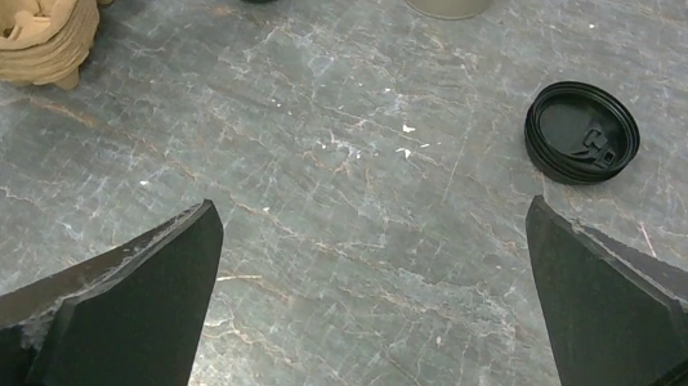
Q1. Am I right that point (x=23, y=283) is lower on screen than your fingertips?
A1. yes

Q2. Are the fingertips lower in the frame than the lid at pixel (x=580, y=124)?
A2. yes

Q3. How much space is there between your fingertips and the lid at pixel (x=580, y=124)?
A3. 37.3 cm

